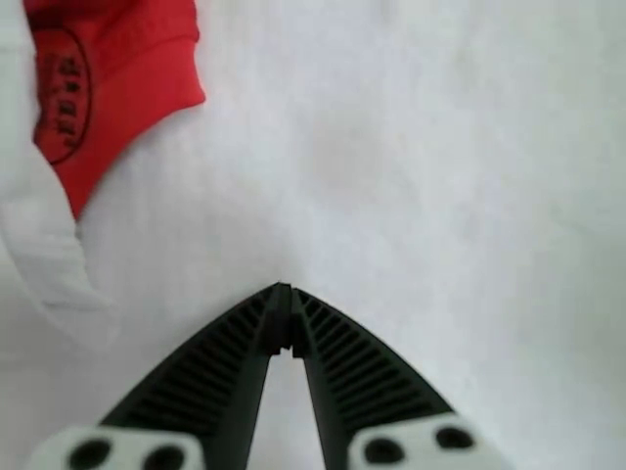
the red shirt at (98, 69) depth (from camera): 0.10 meters.
camera-nearest of the point at (93, 323) and the point at (245, 349): The point at (245, 349).
the point at (511, 168) distance to camera: 0.12 meters.
the point at (119, 368) depth: 0.13 meters.
